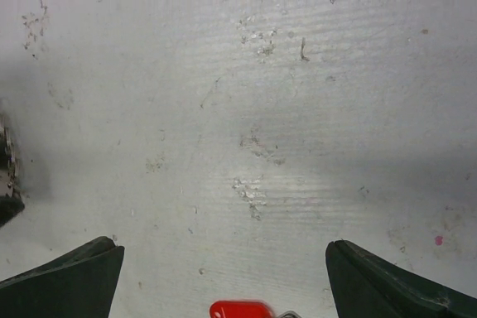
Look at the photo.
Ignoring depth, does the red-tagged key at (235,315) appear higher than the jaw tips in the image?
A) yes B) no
B
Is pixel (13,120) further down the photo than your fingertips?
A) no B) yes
A
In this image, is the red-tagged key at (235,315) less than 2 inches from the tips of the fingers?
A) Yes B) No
B
